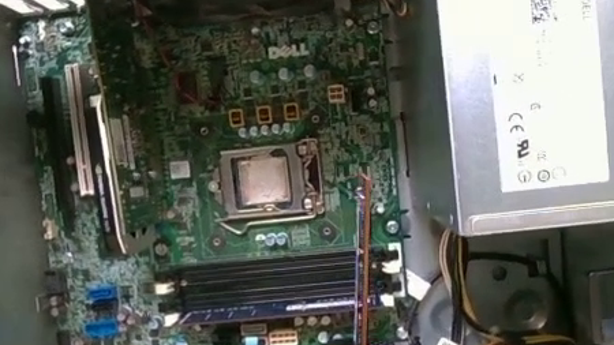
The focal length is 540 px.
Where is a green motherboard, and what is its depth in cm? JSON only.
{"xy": [242, 127], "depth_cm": 36.0}
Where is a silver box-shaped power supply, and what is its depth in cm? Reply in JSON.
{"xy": [530, 119], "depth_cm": 21.3}
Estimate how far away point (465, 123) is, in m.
0.214
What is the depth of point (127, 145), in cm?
31.3
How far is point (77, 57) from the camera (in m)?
0.363
